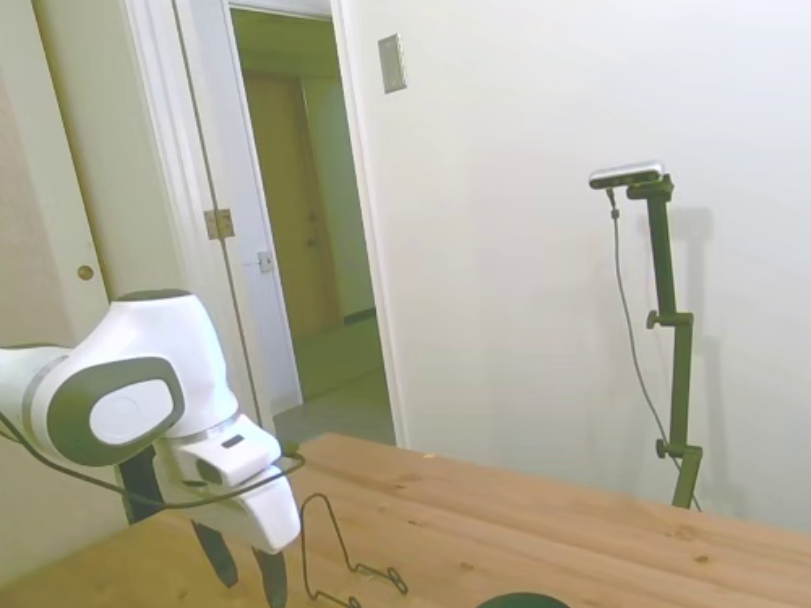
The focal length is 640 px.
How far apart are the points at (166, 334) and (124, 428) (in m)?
0.091
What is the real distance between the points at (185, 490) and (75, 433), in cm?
19.3
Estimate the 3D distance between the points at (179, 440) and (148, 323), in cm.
11.5
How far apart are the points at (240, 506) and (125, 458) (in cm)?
12.6
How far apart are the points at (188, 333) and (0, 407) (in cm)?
17.1
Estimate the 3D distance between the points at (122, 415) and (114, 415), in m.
0.006
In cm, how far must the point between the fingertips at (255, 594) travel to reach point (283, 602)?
4.8
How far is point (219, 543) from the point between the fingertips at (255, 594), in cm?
6.8
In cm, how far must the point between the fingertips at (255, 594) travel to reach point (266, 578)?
7.4
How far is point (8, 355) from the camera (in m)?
0.573
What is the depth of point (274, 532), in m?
0.601
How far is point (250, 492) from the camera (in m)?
0.589
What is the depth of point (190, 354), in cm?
58.2
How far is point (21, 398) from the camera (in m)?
0.540
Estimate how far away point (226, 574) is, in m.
0.729
